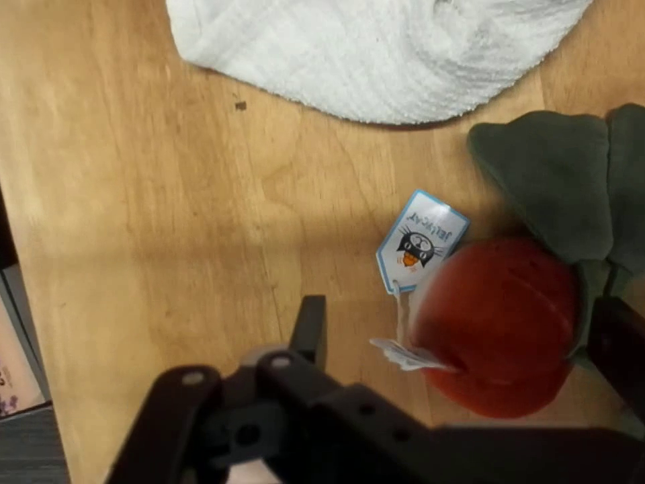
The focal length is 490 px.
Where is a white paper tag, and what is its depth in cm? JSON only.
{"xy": [428, 227], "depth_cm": 24.9}
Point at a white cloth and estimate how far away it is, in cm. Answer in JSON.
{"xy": [383, 61], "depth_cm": 21.2}
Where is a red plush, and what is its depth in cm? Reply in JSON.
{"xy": [494, 304], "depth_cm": 18.7}
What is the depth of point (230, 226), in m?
0.268
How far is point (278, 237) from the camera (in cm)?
26.5
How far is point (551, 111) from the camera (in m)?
0.218
